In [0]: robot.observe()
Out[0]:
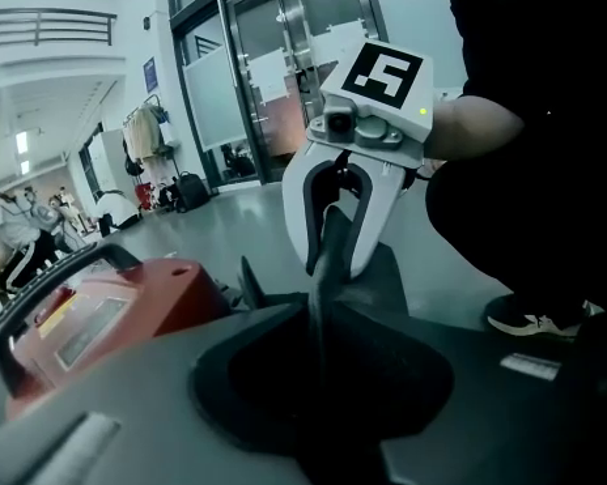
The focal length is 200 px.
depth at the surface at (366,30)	1115mm
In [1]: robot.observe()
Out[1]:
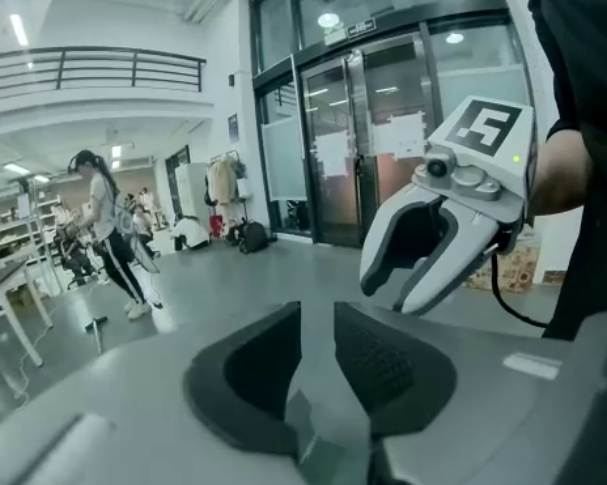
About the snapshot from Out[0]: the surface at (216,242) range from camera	1235mm
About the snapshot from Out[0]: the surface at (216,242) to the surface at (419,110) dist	1302mm
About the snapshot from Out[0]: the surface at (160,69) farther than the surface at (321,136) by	1452mm
